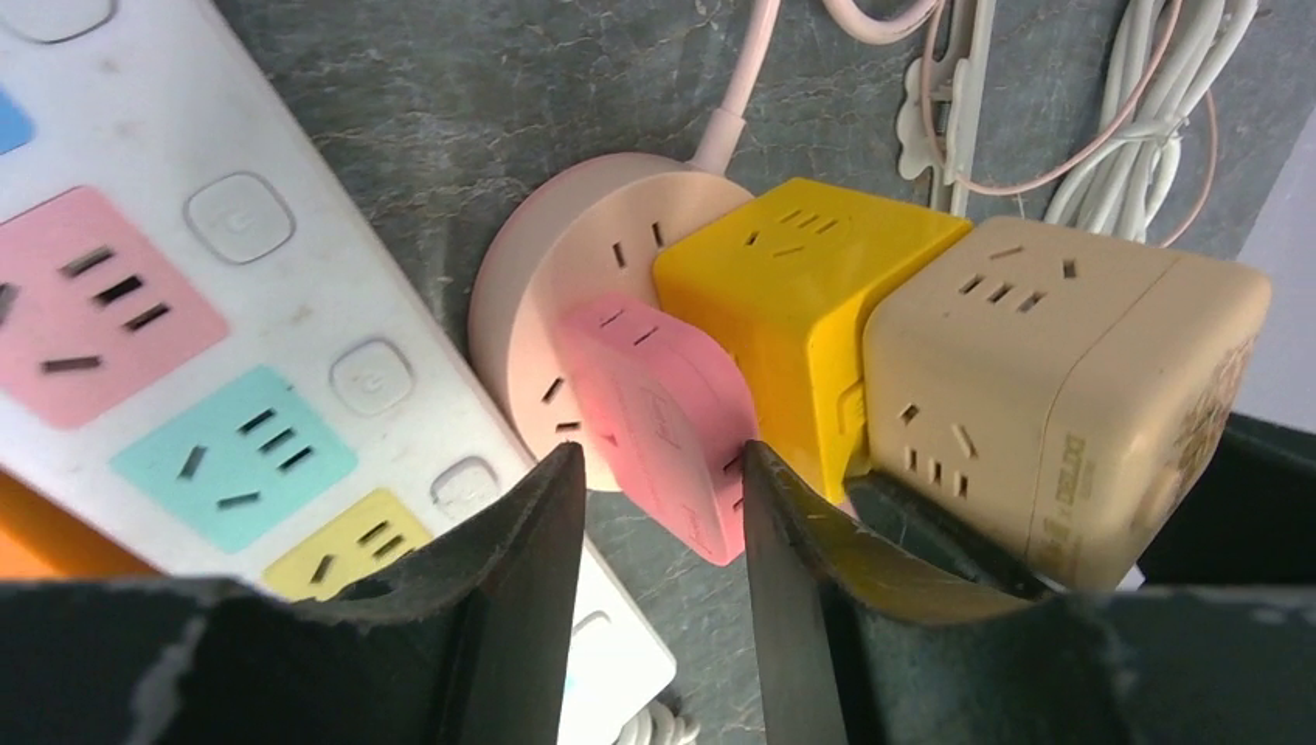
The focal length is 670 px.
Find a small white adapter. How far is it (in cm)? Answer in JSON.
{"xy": [1057, 348], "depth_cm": 12.2}
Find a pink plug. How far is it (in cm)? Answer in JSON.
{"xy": [660, 388], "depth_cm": 14.3}
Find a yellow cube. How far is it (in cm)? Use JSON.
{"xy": [779, 278], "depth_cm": 15.6}
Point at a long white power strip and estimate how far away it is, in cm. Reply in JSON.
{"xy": [249, 415], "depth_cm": 13.9}
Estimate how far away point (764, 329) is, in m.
0.148
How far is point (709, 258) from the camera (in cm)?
17.1
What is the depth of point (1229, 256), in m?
0.559
